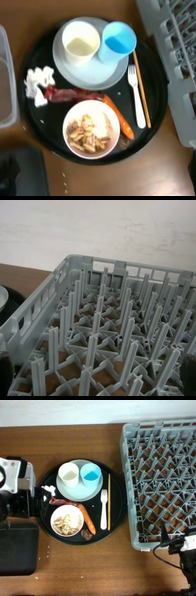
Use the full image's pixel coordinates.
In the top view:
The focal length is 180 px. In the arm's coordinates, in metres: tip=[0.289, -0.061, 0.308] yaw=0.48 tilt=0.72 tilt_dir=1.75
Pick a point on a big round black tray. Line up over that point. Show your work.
Big round black tray: pixel (49, 133)
Where the gripper would land: (70, 143)
Error right in the image: about -0.043 m
Error up in the image: about 0.020 m
Image right, in the arm's axes = (cos(yaw), sin(yaw)) = (cos(0.48), sin(0.48)) = (0.887, 0.462)
Image up, in the arm's axes = (-sin(yaw), cos(yaw)) = (-0.462, 0.887)
Move = error right * image right + error up * image up = -0.043 * (0.887, 0.462) + 0.020 * (-0.462, 0.887) = (-0.047, -0.002) m
Target = tip + move = (0.289, -0.061) + (-0.047, -0.002) = (0.242, -0.063) m
Distance to move = sqrt((-0.047)^2 + (-0.002)^2) = 0.047 m
Lined up before moving (within 0.02 m)? 0.047 >= 0.02, so no
